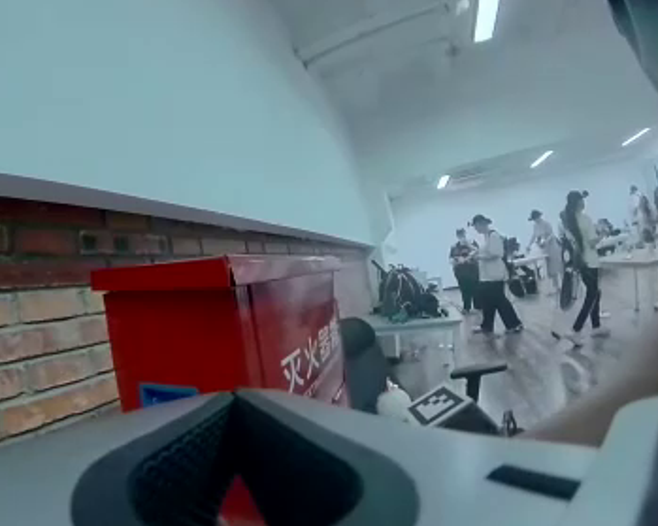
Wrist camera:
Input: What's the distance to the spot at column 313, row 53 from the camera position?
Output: 169.7 centimetres.
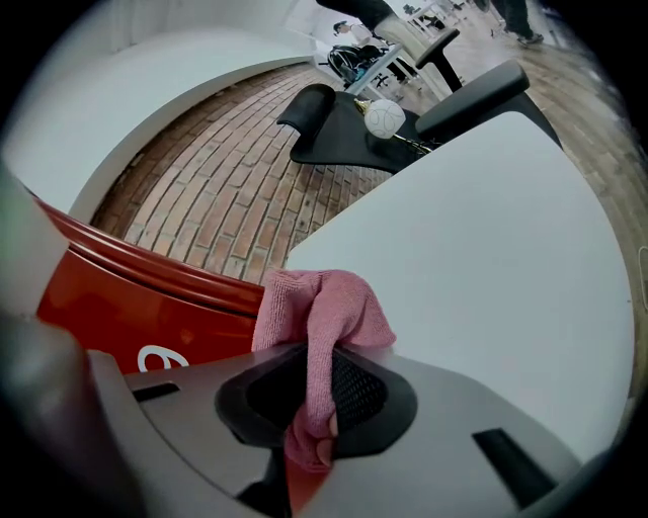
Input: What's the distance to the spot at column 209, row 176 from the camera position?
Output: 42.2 centimetres.
